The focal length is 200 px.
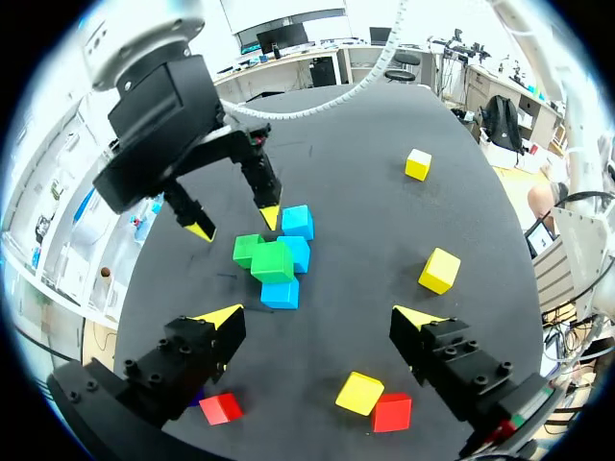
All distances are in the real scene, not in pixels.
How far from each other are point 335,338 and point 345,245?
0.10 metres

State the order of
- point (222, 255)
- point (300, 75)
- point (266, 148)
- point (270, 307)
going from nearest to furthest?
point (270, 307)
point (222, 255)
point (266, 148)
point (300, 75)

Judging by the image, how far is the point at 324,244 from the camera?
23.5cm

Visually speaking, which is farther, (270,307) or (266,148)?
(266,148)

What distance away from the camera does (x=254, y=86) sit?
96.15 inches

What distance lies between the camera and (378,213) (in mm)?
243

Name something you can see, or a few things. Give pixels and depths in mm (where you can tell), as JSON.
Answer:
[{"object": "yellow cube", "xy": [359, 392], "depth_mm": 122}, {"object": "red cube", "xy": [392, 412]}]

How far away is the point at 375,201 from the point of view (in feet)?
0.83

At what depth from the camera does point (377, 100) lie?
0.42 meters

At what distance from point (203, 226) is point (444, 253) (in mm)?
257

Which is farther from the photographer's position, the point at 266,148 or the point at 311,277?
the point at 266,148

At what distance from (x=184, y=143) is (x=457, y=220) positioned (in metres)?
0.29

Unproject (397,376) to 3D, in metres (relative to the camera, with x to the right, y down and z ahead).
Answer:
(0.076, 0.133, 0.145)

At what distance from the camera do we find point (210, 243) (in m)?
0.27

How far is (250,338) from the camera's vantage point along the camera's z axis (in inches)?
7.49

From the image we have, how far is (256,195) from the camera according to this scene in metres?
0.17

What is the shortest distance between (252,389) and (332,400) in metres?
0.08

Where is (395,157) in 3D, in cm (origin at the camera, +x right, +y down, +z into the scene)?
(12.7, -12.6, 29.3)
